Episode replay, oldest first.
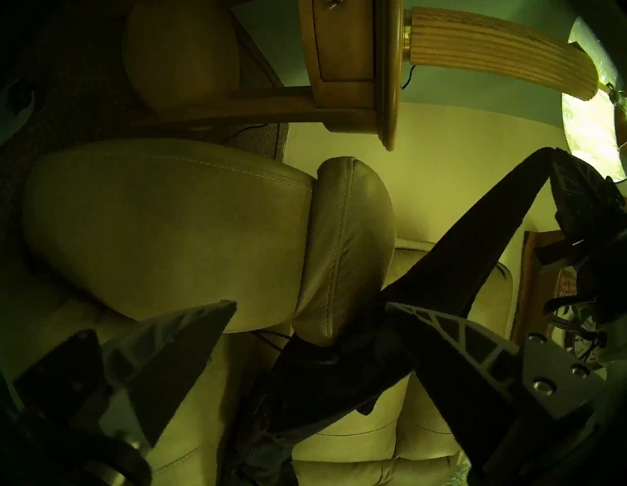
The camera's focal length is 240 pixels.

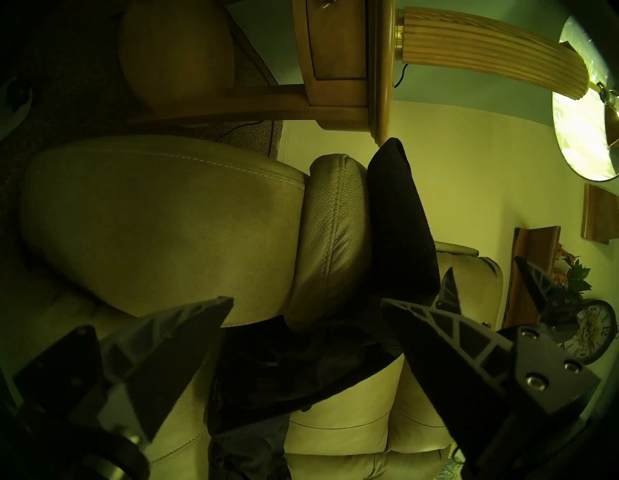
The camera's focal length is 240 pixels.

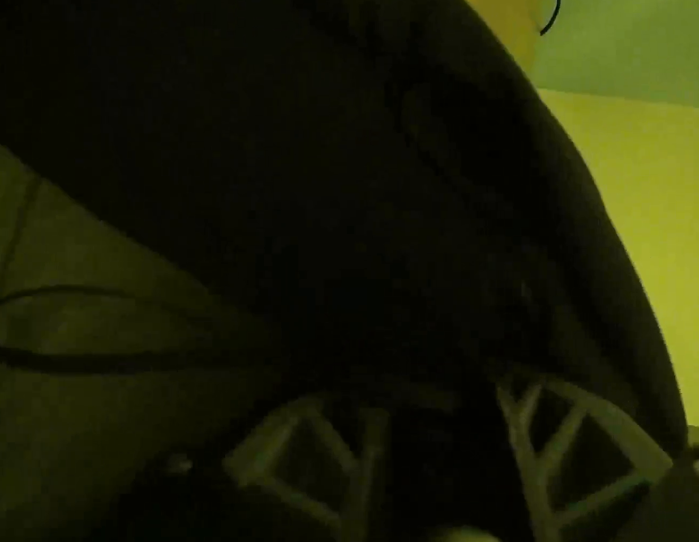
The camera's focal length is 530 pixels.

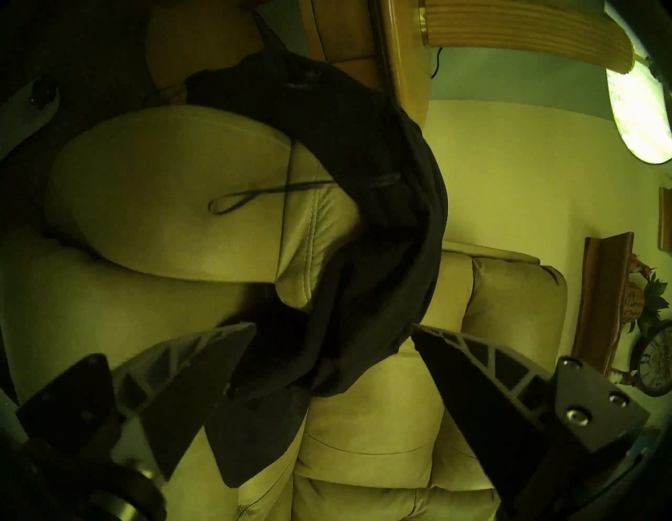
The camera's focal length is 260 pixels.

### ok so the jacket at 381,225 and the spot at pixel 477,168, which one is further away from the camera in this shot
spot at pixel 477,168

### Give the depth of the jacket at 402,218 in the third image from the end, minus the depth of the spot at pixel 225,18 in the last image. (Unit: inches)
-13.8

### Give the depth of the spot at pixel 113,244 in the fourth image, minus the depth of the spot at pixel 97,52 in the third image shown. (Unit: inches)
3.0

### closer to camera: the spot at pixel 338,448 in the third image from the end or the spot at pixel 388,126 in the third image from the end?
spot at pixel 388,126 in the third image from the end

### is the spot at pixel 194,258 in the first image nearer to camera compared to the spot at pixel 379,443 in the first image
Yes

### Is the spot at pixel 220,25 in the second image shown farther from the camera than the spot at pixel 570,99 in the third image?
No

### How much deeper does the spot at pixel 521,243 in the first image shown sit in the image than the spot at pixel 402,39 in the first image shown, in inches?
30.1

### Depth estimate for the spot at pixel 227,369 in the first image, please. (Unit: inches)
10.5

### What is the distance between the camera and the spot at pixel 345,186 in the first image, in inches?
7.9

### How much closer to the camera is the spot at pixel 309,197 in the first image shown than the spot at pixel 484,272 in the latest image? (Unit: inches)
16.7

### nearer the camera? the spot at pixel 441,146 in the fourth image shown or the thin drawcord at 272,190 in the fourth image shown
thin drawcord at 272,190 in the fourth image shown

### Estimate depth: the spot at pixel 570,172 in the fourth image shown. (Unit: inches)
36.9

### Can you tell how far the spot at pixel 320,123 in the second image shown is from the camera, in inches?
17.3

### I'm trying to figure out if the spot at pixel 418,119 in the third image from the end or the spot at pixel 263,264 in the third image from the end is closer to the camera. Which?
spot at pixel 263,264 in the third image from the end

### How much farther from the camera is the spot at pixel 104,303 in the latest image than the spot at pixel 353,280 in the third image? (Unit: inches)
2.5

